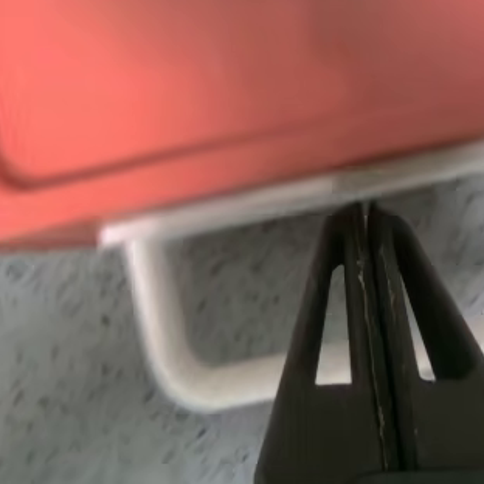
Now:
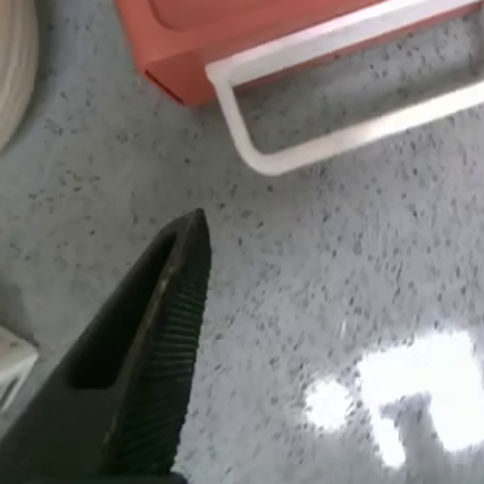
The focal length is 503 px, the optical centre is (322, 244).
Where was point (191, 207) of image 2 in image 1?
[106, 389]
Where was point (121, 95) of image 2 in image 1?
hidden
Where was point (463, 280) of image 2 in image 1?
out of view
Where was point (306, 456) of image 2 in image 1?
out of view
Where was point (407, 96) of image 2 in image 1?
[458, 266]
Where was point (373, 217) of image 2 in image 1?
hidden
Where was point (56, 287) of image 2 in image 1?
out of view
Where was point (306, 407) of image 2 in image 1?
out of view
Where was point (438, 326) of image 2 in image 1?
out of view
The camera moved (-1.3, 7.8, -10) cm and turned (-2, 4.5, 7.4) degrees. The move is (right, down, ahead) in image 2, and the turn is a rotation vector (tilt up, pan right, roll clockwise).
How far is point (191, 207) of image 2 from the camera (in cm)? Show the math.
Same point in image 1: (106, 389)
Lens distortion: small
With the camera's turn undone = (106, 389) rotated by (2, -4.5, -7.4) degrees = (80, 405)
Shift in y = 405 - 207 = 198 px
Pixels from centre = 405 - 244 = 161 px
Depth = (focal length · move down - pixels from centre · move ahead) / shift = (503 · 7.8 - 161 · (-10)) / 198 = (3923.4 - (-1610)) / 198 = 5533.4 / 198 = 27.9 cm
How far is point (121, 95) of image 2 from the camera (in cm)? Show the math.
Same point in image 1: hidden, so can't triangulate
Estimated depth ≈ 27.4 cm
